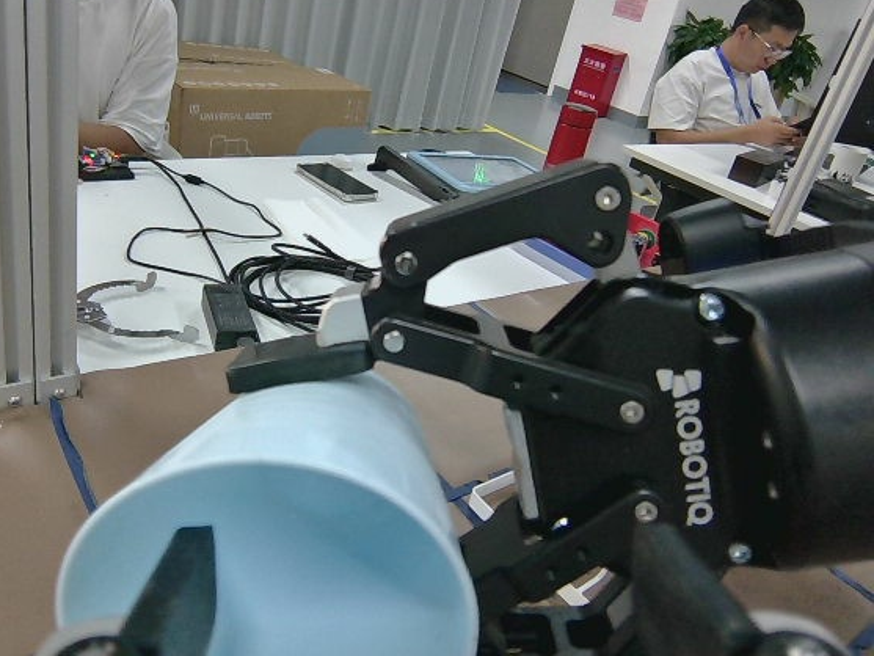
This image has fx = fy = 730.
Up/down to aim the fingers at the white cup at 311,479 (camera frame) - Up.
